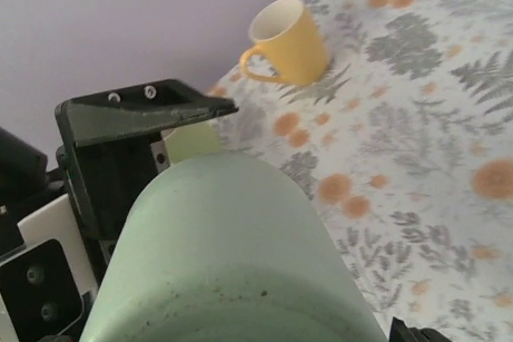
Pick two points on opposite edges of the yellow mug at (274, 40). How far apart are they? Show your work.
Physical span ~ 11.3 cm
Edges: (260, 11), (297, 85)
Apparent span = sqrt((297 - 260)**2 + (85 - 11)**2) = 83 px
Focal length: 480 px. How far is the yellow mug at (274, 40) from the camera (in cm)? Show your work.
Distance = focal length * physical span / apparent span = 480 * 11.3 / 83 = 65.3 cm
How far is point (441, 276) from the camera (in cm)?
43.8
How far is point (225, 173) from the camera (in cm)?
14.0
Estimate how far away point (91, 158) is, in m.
0.23
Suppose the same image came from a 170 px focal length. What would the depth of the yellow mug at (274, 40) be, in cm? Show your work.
Distance = focal length * physical span / apparent span = 170 * 11.3 / 83 = 23.1 cm
